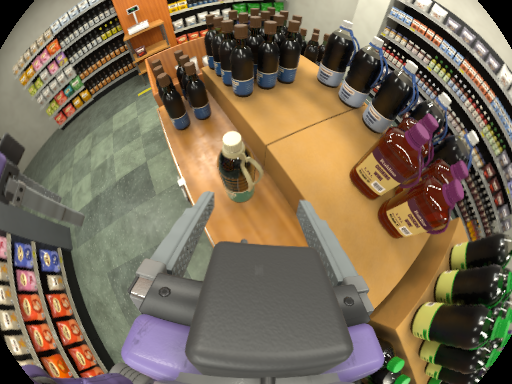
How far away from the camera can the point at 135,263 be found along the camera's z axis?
4.000ft

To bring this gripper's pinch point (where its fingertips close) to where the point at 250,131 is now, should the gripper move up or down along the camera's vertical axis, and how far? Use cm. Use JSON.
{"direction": "up", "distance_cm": 20.8}

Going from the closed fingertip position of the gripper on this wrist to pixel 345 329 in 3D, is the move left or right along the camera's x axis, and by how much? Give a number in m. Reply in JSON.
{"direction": "right", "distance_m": 0.017}

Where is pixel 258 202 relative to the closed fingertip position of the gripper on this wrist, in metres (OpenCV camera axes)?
(0.008, 0.023, 0.406)

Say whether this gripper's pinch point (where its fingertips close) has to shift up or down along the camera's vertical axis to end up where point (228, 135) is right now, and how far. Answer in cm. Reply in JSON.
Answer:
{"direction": "up", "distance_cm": 12.2}

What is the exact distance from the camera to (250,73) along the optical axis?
0.486 meters

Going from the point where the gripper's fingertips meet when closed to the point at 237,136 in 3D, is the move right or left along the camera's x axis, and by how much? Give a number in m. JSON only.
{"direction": "left", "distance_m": 0.036}

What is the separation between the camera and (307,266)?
0.136ft

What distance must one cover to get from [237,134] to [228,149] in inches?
1.36

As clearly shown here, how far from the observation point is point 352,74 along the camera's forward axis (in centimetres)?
46.4

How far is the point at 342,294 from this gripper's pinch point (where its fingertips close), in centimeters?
12.2

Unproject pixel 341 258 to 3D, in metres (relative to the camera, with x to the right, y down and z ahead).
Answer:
(0.049, 0.038, 0.089)

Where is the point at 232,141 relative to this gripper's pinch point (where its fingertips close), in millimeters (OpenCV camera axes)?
(-45, -107, 156)

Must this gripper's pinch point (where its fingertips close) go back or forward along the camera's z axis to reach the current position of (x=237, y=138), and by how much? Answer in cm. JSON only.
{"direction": "forward", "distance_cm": 15.9}

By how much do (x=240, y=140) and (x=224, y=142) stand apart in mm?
31

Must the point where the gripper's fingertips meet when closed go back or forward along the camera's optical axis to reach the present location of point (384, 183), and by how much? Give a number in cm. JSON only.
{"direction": "forward", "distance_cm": 18.3}

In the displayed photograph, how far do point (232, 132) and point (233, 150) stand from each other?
1.45 inches

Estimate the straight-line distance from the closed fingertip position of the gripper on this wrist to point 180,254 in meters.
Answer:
0.096

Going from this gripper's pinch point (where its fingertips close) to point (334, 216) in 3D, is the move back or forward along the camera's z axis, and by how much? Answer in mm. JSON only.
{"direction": "forward", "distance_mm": 258}

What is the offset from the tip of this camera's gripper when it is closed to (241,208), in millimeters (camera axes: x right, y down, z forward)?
(-47, 42, 397)
